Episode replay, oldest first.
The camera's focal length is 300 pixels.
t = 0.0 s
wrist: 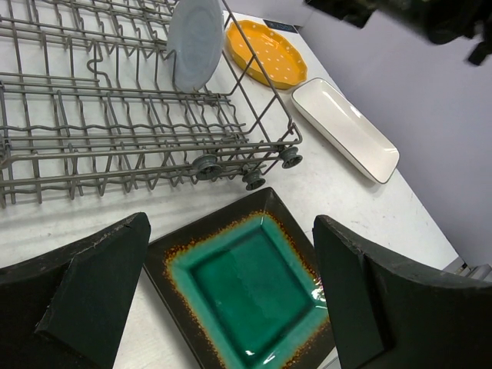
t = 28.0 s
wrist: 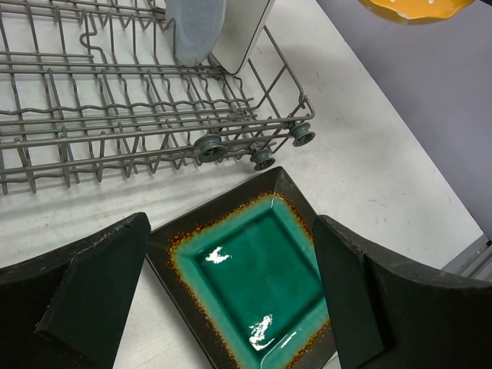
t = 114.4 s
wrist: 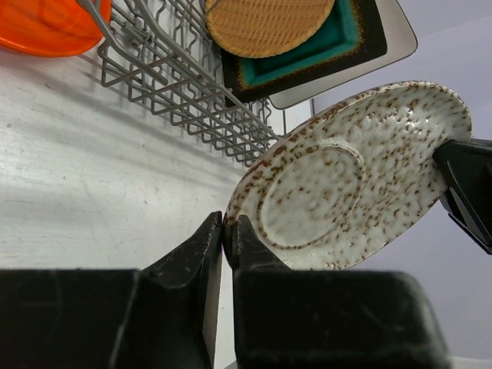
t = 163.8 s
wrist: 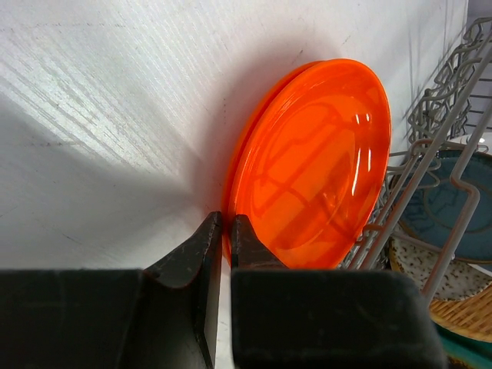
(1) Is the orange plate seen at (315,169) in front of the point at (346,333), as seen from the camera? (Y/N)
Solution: N
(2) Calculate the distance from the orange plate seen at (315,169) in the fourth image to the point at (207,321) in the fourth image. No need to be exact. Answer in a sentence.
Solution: The segment joining the orange plate seen at (315,169) in the fourth image and the point at (207,321) in the fourth image has a length of 6 inches.
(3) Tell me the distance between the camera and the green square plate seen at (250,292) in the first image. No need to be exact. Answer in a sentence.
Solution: The green square plate seen at (250,292) in the first image appears at a camera distance of 14 inches.
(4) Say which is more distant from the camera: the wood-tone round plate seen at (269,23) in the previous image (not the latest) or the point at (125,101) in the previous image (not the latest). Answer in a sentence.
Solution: Between the point at (125,101) in the previous image (not the latest) and the wood-tone round plate seen at (269,23) in the previous image (not the latest), the one that lies farther from the camera is the wood-tone round plate seen at (269,23) in the previous image (not the latest).
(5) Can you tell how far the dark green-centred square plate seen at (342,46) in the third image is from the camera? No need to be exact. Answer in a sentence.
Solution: The camera sees the dark green-centred square plate seen at (342,46) in the third image at a depth of 14 inches.
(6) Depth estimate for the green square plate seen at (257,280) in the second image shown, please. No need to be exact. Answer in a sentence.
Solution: The distance between the camera and the green square plate seen at (257,280) in the second image shown comes out to 13 inches.
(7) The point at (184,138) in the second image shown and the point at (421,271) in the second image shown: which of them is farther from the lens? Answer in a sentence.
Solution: Of the pair the point at (184,138) in the second image shown and the point at (421,271) in the second image shown, the one farther out is the point at (184,138) in the second image shown.
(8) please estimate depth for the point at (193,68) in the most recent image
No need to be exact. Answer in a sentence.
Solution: The depth at the point at (193,68) in the most recent image is 5 inches.
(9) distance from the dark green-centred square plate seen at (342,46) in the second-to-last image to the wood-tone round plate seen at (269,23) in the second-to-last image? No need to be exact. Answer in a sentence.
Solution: A straight line from the dark green-centred square plate seen at (342,46) in the second-to-last image to the wood-tone round plate seen at (269,23) in the second-to-last image would be 4 inches long.
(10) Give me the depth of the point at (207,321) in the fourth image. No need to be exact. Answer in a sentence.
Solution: The distance between the lens and the point at (207,321) in the fourth image is 3 inches.
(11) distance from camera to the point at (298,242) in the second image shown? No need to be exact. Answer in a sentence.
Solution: Measured from the camera, the point at (298,242) in the second image shown is 15 inches away.
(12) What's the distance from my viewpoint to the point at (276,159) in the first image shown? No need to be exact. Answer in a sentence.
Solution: The distance between the camera and the point at (276,159) in the first image shown comes out to 16 inches.
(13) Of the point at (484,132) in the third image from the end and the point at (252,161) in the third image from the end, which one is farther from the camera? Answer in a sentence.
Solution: Given the point at (252,161) in the third image from the end and the point at (484,132) in the third image from the end, the farther one from the lens is the point at (484,132) in the third image from the end.
